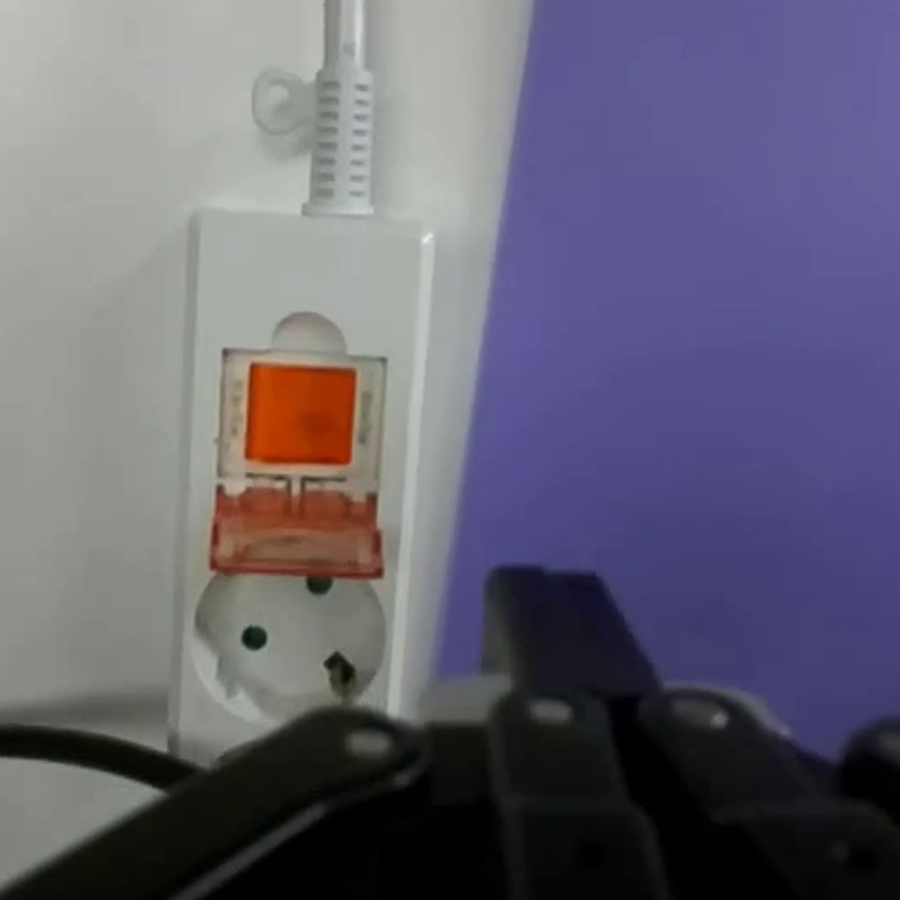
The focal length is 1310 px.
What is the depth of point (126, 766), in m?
0.302
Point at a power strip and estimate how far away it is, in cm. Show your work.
Pixel: (321, 328)
Edges: (183, 484), (417, 494)
Apparent size = sqrt((417 - 183)^2 + (494 - 484)^2) = 234 px
Actual size: about 4.8 cm
Depth = focal length * actual size / apparent size = 1310 * 4.8 / 234 = 26.9 cm
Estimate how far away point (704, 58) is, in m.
0.285
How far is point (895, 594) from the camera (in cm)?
31.4
